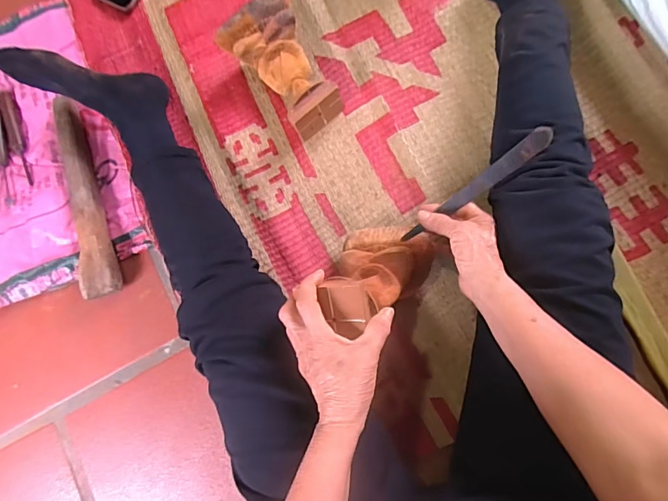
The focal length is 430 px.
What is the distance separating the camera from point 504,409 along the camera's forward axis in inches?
16.67

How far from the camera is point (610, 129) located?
56.8 cm

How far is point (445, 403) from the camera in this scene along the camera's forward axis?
573 mm

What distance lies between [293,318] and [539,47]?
0.438 m

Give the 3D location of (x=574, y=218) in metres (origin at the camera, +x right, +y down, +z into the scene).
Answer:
(0.242, -0.033, 0.428)

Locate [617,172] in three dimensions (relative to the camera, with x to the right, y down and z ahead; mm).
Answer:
(373, -103, 559)

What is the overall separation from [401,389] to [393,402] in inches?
0.79

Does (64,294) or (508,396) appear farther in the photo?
(64,294)

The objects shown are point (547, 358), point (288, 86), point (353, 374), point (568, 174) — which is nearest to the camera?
point (547, 358)

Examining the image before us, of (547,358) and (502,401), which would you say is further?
(502,401)

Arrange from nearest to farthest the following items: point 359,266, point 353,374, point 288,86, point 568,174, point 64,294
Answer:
1. point 353,374
2. point 568,174
3. point 359,266
4. point 288,86
5. point 64,294

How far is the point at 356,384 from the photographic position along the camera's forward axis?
0.403 meters

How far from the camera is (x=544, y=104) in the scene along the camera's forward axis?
506 millimetres

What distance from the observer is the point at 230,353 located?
1.554ft

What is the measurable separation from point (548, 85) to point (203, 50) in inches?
19.46

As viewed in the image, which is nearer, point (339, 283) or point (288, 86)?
point (339, 283)

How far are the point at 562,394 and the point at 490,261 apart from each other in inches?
5.62

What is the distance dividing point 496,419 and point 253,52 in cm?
54.3

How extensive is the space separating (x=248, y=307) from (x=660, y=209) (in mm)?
535

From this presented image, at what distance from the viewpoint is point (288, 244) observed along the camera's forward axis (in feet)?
2.028

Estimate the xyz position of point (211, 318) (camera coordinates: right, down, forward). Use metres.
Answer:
(-0.135, 0.075, 0.475)

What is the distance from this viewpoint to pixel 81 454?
2.127 ft

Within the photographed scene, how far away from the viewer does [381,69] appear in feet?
2.058
